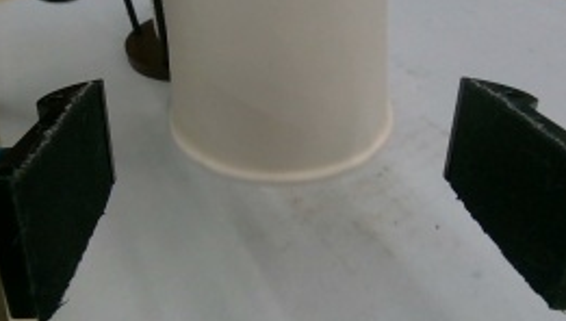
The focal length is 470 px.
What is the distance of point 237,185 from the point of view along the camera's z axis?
286mm

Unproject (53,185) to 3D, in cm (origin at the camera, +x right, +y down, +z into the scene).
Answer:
(-4.0, 0.4, 7.8)

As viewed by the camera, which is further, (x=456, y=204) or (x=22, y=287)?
(x=456, y=204)

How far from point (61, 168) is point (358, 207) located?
210 millimetres

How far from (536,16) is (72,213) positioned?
463 mm

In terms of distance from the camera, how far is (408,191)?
282 millimetres

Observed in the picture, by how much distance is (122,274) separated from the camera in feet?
0.789

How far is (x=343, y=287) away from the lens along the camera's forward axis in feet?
0.774

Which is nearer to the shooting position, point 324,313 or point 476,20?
point 324,313

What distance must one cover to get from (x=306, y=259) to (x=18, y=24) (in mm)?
394

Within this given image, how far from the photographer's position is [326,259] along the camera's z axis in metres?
0.247

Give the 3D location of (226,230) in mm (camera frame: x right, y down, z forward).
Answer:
(-32, 39, 261)

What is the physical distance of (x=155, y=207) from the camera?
0.274 meters

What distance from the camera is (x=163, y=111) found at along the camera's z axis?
1.121ft

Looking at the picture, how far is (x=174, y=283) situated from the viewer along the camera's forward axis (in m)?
0.237

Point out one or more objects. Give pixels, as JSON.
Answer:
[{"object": "cup", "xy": [276, 14]}]

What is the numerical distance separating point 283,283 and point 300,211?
48 mm

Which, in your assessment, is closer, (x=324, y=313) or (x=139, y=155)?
(x=324, y=313)
